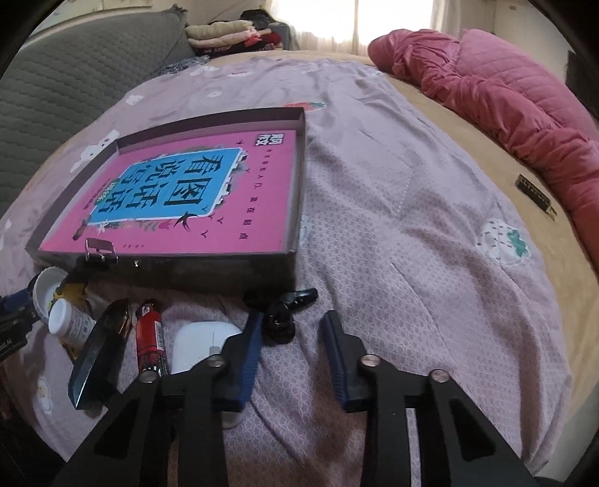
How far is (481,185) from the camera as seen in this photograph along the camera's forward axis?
0.19 metres

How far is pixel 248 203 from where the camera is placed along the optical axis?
16.9 cm

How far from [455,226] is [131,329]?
265 mm

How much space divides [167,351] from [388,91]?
1.875ft

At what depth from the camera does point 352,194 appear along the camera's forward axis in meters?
0.18

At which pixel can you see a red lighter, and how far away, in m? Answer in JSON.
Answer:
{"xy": [149, 337], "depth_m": 0.109}

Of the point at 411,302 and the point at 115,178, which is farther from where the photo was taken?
the point at 115,178

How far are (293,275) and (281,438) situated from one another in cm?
8.4

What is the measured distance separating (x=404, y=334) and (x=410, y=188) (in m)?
0.14

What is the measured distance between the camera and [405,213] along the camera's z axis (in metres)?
0.18

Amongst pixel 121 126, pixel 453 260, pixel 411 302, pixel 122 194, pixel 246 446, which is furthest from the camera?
pixel 121 126

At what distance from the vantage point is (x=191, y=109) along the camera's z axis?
35.4 centimetres

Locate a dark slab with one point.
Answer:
(100, 359)

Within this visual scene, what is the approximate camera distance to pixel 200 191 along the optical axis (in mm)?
185

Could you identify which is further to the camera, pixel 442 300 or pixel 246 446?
pixel 442 300

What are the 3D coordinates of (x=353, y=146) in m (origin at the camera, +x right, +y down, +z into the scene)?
(0.065, -0.125, 0.234)

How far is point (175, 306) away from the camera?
128 mm

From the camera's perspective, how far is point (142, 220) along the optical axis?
166mm

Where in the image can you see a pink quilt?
[505, 82]

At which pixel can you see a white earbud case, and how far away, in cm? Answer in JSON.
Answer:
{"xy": [202, 344], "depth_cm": 10.7}

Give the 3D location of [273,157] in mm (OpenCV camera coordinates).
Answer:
(-22, -98, 213)
